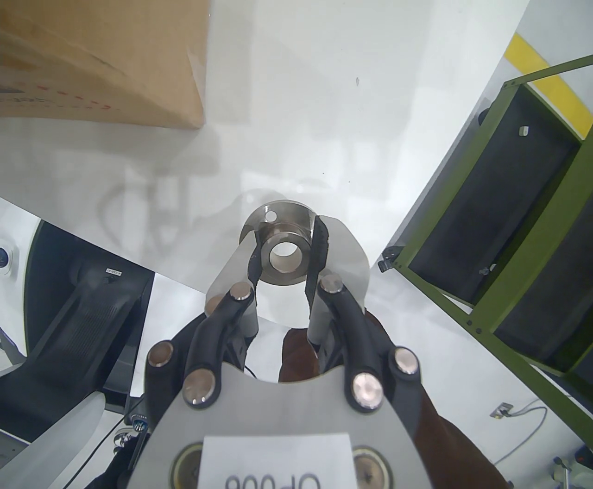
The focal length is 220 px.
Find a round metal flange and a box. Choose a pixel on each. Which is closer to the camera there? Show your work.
Round metal flange: at (280, 221), depth ≈ 13.6 cm
Box: at (130, 61), depth ≈ 8.2 cm
Depths: 8.2 < 13.6
Closer: box
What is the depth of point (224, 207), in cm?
18.1
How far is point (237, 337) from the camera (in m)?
0.08
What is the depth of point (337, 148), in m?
0.17
